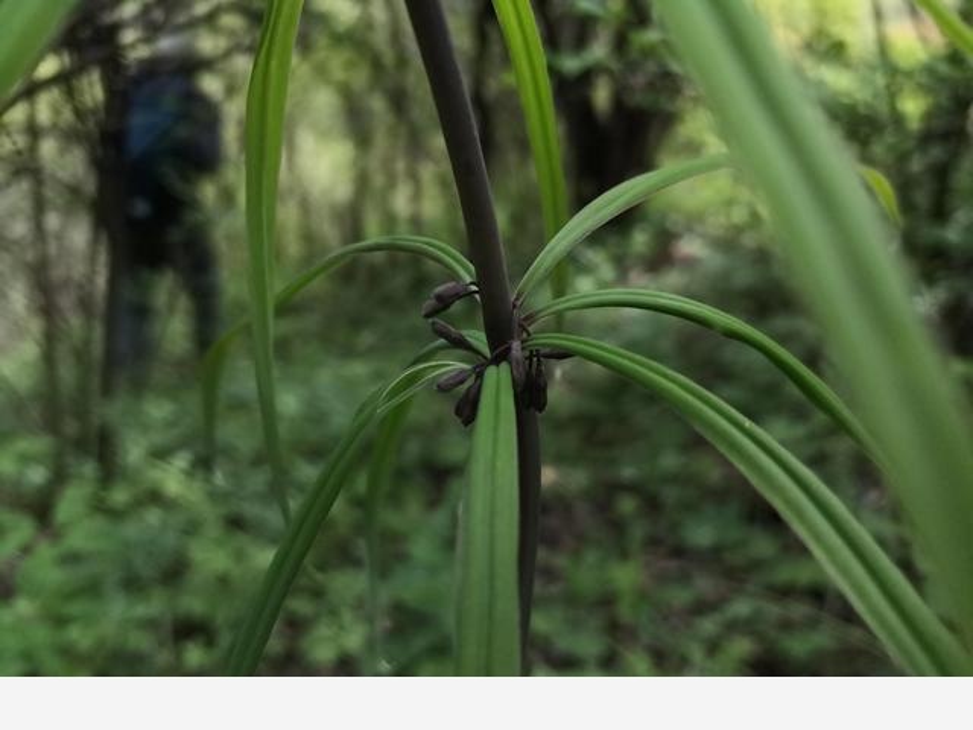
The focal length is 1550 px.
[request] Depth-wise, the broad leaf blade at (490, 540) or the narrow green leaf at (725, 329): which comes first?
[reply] The broad leaf blade, it seems.
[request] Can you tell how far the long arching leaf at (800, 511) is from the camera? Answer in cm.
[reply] The long arching leaf at (800, 511) sits about 29.3 cm away.
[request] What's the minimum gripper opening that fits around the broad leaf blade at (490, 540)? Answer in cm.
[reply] 1.0 cm
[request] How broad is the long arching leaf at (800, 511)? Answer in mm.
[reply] Just about 10 mm.
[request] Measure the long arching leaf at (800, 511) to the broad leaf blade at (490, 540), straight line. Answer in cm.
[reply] Around 5.9 cm, point to point.
